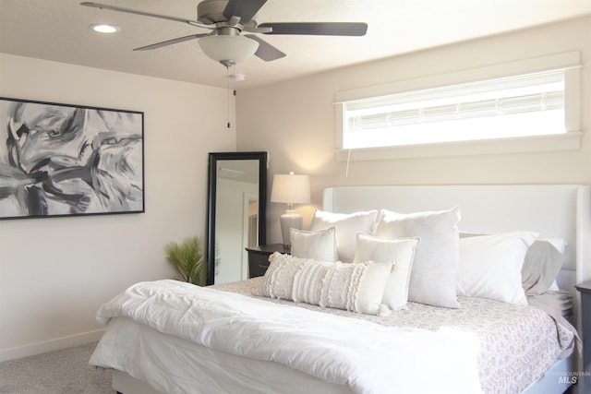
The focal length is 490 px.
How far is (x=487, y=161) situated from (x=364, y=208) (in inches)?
41.8

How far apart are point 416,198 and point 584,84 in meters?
1.33

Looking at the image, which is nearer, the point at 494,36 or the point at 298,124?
the point at 494,36

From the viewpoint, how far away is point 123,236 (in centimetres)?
461

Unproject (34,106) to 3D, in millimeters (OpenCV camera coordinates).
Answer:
(-2138, -742, 3998)

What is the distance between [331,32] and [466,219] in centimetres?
175

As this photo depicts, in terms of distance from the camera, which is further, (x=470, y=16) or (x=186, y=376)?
(x=470, y=16)

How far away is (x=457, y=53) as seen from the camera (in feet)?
11.9

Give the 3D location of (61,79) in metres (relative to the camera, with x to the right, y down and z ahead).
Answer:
(-2.01, -1.00, 4.18)

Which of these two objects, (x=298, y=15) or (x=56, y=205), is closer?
(x=298, y=15)

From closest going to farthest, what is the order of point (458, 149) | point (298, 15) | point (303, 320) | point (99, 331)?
point (303, 320), point (298, 15), point (458, 149), point (99, 331)

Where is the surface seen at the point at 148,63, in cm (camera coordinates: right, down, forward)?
(-127, -116, 421)

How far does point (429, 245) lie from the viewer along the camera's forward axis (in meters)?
2.90

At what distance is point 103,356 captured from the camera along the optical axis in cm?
282

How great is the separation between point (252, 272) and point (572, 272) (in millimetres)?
2585

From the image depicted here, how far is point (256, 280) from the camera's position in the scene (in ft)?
12.0

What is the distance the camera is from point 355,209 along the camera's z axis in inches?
164

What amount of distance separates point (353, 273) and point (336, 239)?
0.74 metres

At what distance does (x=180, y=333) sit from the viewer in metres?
2.37

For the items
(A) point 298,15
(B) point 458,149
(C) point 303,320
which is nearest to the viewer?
(C) point 303,320

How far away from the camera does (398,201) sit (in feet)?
12.7

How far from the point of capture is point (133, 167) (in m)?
4.61

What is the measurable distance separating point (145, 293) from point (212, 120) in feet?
9.22
